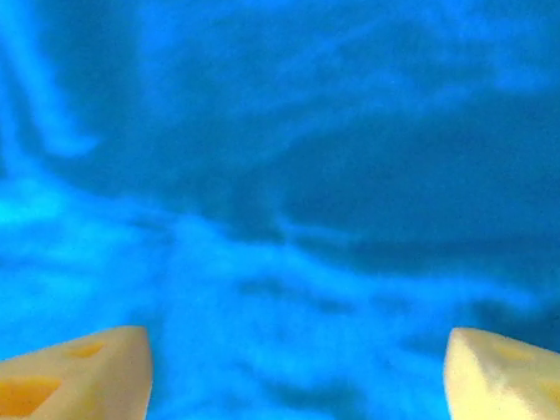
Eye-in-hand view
Does pixel (223, 36) lie beyond 4.3 cm of the camera? Return a boolean.
Answer: true
what is distance of pixel (86, 41) to the camera
Answer: Estimated at 10.7 cm.
Let me check the distance from pixel (135, 82) to pixel (223, 36).
Answer: My estimate is 2.3 cm.
Next, the distance between pixel (453, 281) and pixel (336, 121).
Answer: That's roughly 4.1 cm.
